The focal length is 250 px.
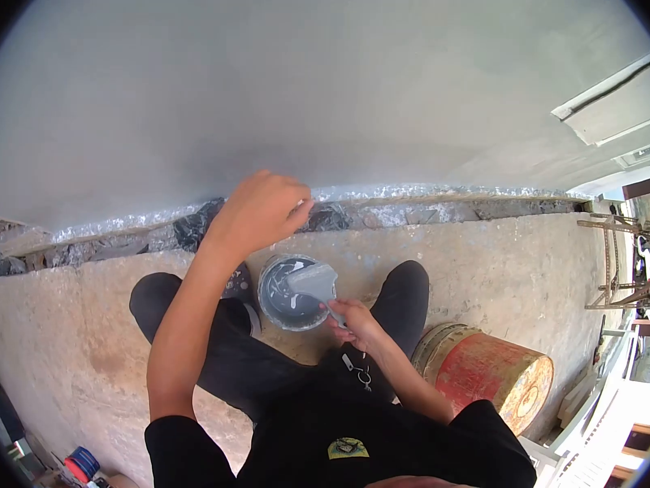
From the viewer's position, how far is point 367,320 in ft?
1.270

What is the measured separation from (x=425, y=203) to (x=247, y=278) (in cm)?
77.3

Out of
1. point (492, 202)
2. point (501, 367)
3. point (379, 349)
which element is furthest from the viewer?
point (492, 202)

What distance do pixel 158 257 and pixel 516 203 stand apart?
69.02 inches

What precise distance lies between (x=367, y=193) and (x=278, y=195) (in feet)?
2.054

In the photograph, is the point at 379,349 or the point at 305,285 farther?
the point at 305,285

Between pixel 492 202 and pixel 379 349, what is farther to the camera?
pixel 492 202

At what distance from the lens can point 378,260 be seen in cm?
81.6

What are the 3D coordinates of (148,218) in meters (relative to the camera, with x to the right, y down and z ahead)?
(-0.612, -0.089, 0.703)

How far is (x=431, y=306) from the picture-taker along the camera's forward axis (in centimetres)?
83.3

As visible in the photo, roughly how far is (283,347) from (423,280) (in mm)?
465

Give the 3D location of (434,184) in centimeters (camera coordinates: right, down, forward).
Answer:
(42.3, -23.0, 87.8)

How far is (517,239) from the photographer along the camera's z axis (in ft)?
3.081

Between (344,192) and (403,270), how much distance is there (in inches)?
12.91

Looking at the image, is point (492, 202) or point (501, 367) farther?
point (492, 202)

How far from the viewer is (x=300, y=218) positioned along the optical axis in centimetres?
29.5

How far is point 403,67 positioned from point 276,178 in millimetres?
677

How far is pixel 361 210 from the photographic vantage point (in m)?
0.949

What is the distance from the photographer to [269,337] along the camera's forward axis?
745mm

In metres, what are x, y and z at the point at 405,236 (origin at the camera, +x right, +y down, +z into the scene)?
(0.283, -0.027, 0.842)

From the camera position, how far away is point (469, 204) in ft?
3.456

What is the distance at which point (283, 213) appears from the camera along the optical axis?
0.268 m

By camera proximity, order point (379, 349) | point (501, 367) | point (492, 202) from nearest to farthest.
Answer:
point (379, 349) → point (501, 367) → point (492, 202)
